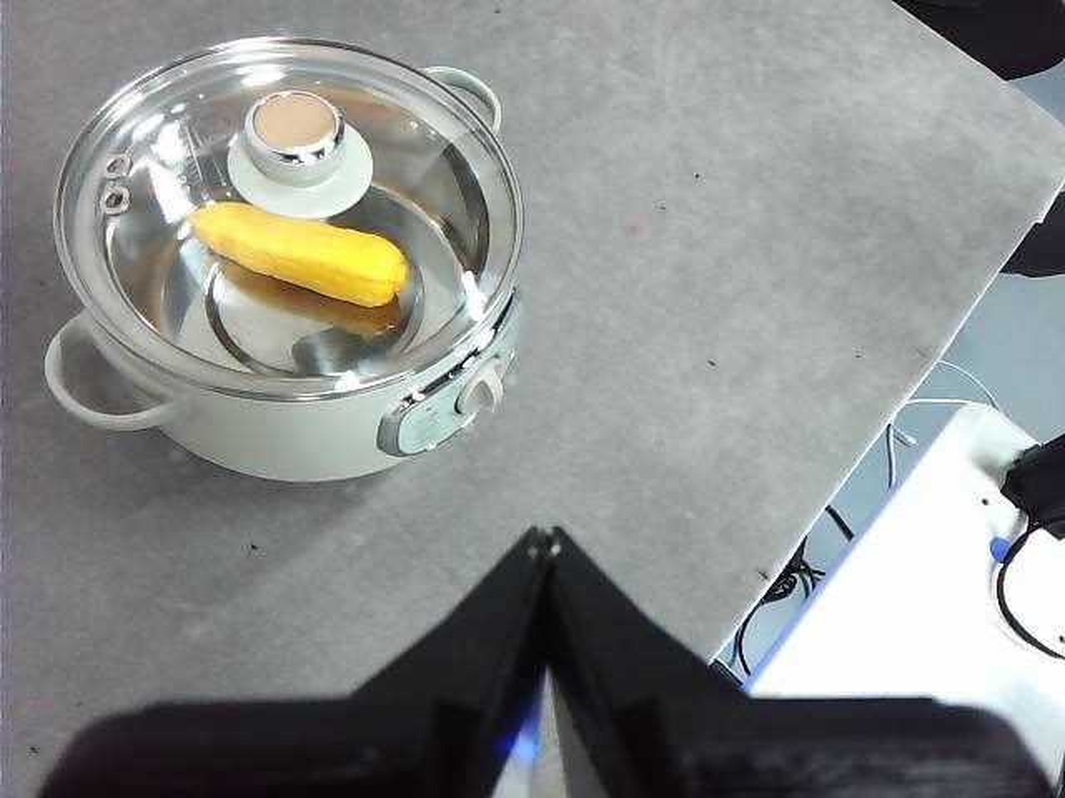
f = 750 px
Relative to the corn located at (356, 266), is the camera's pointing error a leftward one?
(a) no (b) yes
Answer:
a
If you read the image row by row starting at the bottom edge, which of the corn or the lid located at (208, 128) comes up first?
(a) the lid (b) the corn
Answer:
b
